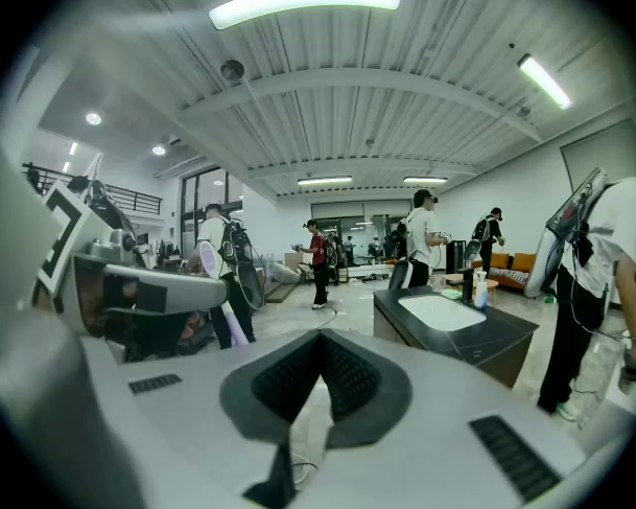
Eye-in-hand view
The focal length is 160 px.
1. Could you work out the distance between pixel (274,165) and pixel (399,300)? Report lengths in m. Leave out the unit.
3.34
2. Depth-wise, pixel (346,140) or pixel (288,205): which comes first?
pixel (346,140)
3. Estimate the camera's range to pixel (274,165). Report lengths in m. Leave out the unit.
2.98
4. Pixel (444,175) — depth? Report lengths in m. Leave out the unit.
3.30
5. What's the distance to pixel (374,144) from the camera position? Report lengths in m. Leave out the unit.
2.37
